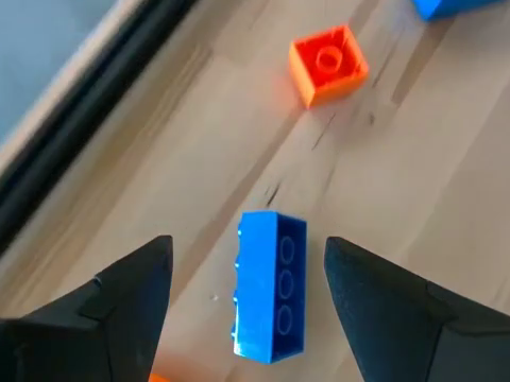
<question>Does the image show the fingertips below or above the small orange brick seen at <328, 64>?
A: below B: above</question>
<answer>A</answer>
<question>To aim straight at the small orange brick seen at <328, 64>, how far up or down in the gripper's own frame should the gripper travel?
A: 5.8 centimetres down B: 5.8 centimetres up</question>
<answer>B</answer>
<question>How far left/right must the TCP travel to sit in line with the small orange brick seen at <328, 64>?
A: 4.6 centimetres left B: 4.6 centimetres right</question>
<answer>B</answer>
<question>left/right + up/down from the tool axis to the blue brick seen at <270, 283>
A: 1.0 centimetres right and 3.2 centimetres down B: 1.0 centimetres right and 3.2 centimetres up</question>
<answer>A</answer>
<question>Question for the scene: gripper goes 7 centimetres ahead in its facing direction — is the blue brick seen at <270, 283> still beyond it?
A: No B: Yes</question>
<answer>A</answer>
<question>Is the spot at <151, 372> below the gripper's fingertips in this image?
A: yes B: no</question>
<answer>A</answer>
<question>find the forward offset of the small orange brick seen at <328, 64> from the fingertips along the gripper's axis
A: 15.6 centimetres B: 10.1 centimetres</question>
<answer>B</answer>
